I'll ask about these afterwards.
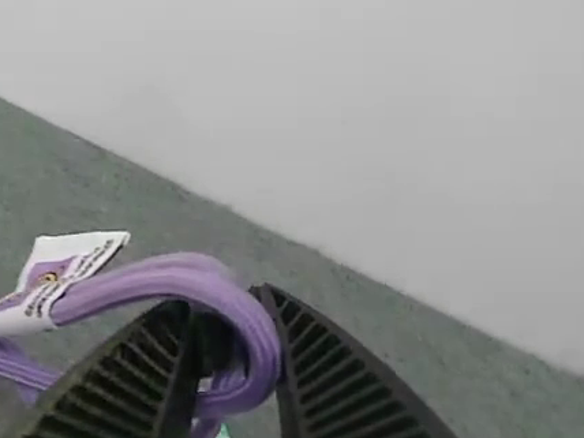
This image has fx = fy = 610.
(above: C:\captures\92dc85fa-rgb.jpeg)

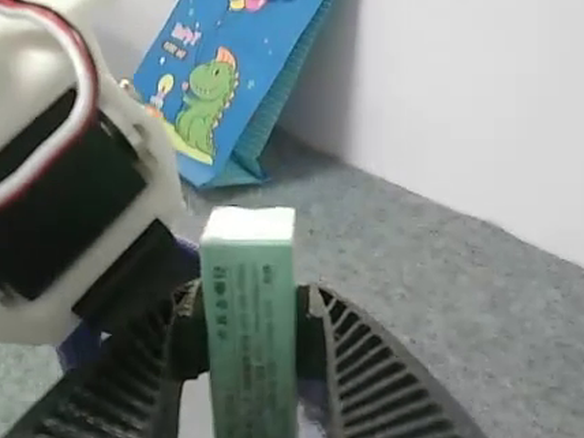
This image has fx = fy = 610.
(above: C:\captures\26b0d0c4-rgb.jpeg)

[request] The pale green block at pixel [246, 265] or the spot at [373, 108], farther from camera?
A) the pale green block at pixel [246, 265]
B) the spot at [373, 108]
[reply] B
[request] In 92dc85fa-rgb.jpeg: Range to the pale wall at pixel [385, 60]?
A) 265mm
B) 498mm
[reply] B
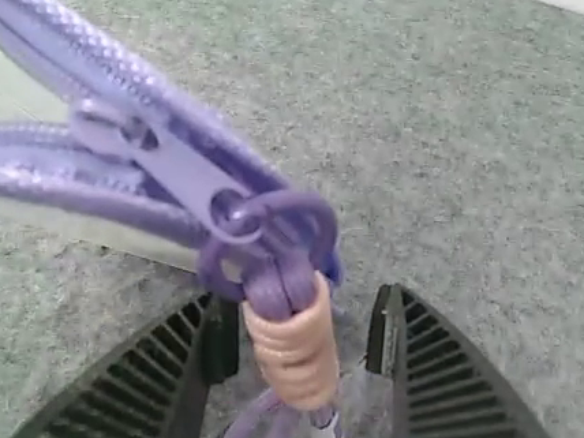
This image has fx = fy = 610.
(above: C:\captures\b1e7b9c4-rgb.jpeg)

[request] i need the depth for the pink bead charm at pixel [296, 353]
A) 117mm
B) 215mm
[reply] A
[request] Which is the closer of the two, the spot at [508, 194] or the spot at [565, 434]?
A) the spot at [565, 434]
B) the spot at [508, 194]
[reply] A
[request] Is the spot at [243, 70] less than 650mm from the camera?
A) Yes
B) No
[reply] A
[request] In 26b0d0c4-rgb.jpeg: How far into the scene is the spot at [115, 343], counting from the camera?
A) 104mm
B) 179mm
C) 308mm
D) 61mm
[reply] A
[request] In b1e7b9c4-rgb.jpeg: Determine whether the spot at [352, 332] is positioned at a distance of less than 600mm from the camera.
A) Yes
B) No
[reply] A
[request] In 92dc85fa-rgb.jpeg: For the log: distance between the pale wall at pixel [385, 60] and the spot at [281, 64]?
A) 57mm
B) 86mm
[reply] B
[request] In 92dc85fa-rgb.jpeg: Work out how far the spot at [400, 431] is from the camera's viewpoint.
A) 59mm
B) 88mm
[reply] B
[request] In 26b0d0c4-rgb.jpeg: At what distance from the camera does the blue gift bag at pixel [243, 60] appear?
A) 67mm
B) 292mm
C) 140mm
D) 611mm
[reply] D
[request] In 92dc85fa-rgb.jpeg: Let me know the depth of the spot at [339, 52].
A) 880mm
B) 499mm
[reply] B
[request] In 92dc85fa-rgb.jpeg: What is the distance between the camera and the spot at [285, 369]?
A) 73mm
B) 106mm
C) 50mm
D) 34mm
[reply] B
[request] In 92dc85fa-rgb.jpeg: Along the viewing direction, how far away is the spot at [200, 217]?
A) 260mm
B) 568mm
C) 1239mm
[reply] B
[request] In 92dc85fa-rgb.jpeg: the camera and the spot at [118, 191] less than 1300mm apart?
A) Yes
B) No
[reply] A
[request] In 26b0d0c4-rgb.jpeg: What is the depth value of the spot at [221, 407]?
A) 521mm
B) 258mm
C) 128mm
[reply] C
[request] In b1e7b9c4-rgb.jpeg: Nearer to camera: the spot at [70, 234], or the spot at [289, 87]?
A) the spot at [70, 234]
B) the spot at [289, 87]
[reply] A
